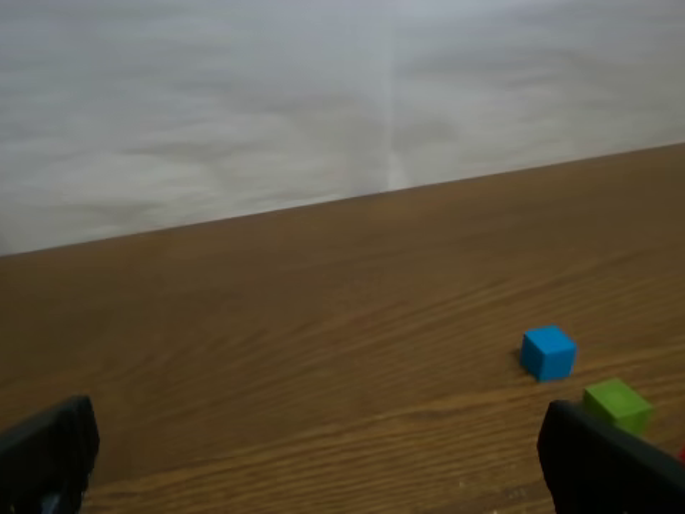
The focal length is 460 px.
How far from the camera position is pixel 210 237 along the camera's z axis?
583 millimetres

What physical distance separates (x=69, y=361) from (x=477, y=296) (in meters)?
0.370

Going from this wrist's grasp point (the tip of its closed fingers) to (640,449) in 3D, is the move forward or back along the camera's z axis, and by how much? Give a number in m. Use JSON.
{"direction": "back", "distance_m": 0.019}

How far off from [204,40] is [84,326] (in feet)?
1.129

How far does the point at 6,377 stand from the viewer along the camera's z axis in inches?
14.50

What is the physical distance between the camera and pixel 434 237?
0.551 metres

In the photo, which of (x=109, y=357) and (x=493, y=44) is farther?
(x=493, y=44)

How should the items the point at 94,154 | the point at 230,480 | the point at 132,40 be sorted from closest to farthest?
the point at 230,480 → the point at 132,40 → the point at 94,154

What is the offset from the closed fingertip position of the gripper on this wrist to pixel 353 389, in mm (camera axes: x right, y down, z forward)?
(14, 62, 247)

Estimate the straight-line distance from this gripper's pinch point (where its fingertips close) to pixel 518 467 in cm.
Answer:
23.5

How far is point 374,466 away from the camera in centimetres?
28.6

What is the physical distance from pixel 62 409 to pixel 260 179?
56.0cm

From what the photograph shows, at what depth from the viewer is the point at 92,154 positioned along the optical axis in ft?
1.798

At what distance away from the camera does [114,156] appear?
0.557 meters

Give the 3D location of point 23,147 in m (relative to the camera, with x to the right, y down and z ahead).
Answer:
(-0.378, -0.130, 0.521)

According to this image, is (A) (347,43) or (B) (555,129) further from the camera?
(B) (555,129)

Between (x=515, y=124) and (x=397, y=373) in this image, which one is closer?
(x=397, y=373)

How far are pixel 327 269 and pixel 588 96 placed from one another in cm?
49.9

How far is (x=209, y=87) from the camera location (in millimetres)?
552

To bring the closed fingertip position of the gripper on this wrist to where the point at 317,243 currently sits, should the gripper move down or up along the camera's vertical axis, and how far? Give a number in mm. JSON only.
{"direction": "up", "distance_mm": 52}

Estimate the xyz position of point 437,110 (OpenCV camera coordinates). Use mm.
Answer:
(130, -202, 648)

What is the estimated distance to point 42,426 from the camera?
78 mm

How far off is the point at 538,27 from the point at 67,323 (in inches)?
26.60

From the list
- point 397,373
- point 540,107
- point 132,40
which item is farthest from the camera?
point 540,107

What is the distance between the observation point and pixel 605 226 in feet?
1.815

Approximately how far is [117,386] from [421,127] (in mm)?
503

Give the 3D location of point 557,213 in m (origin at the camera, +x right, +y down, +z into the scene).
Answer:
(0.264, -0.054, 0.587)
